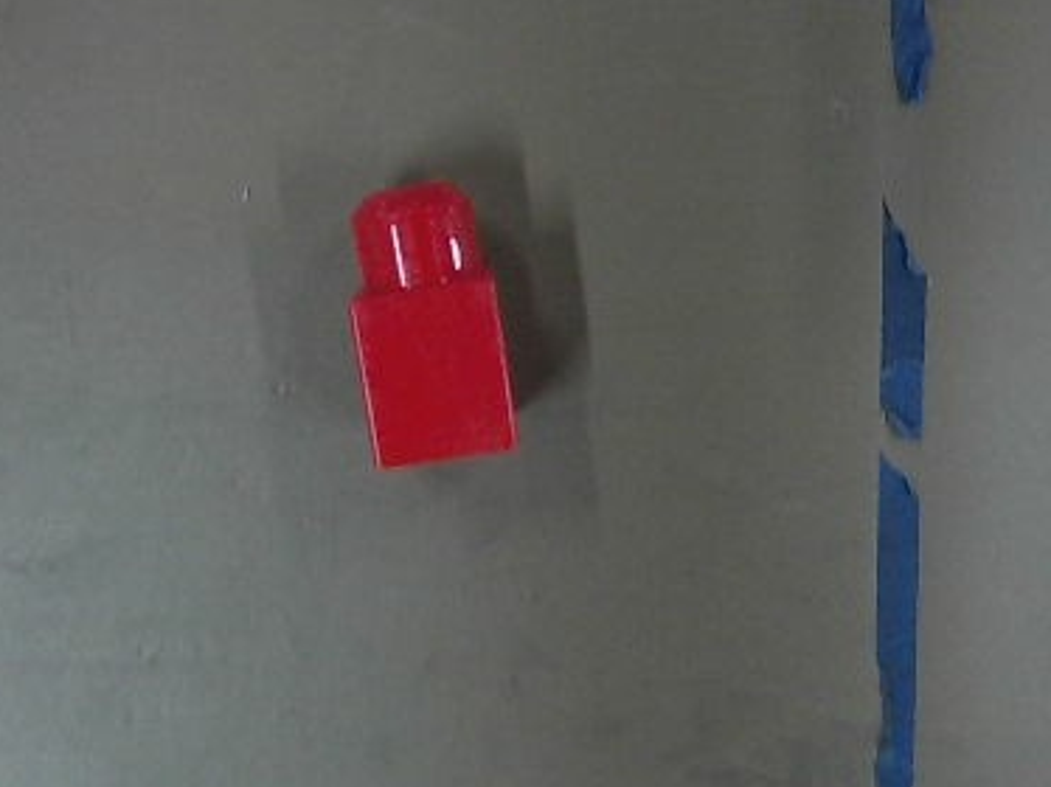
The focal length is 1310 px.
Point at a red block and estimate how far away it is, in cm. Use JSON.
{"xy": [428, 327], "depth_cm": 27.2}
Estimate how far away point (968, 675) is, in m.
0.320
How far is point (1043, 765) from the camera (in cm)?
32.5
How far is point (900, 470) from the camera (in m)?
0.310
